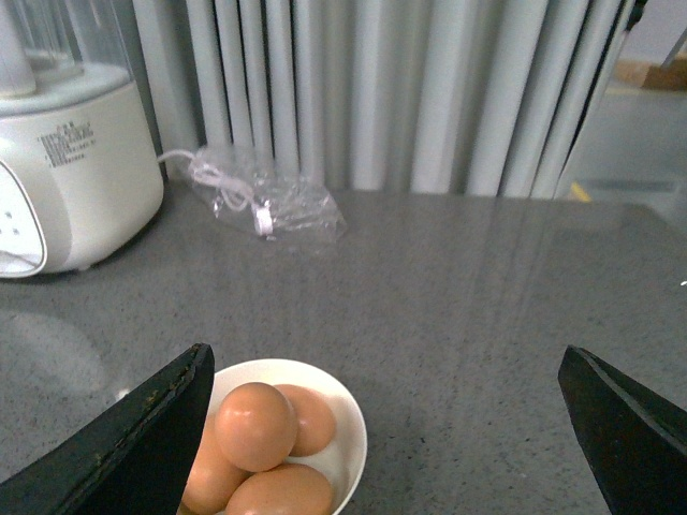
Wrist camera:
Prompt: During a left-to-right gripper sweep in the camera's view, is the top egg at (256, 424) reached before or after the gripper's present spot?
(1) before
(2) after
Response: (1) before

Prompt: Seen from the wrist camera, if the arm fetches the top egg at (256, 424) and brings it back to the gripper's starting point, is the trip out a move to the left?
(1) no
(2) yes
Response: (2) yes

